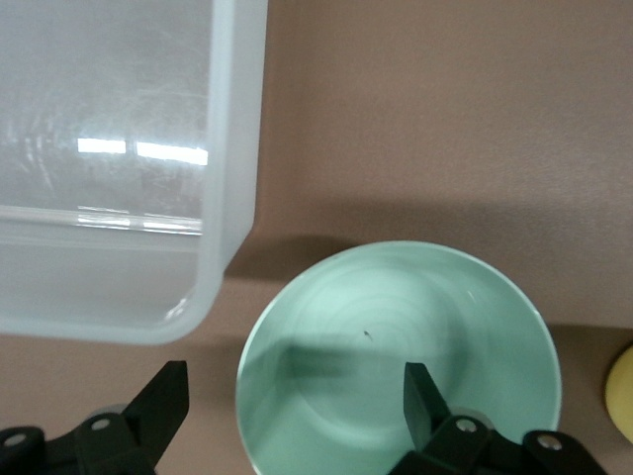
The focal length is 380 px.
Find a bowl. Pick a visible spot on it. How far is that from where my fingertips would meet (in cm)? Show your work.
Where the fingertips would meet: at (295, 386), depth ≈ 16.4 cm
Bowl: at (396, 357), depth ≈ 18.1 cm
Ahead = object depth - fingertip depth = 18.1 - 16.4 = 1.7 cm
Right of the fingertips ≈ 4.6 cm
Down from the fingertips ≈ -0.7 cm
Straight-line distance = sqrt(ahead^2 + right^2 + down^2) = sqrt(1.7^2 + 4.6^2 + (-0.7)^2) = 5.0 cm
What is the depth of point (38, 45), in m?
0.167
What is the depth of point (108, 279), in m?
0.122
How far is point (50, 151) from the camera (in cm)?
17.2
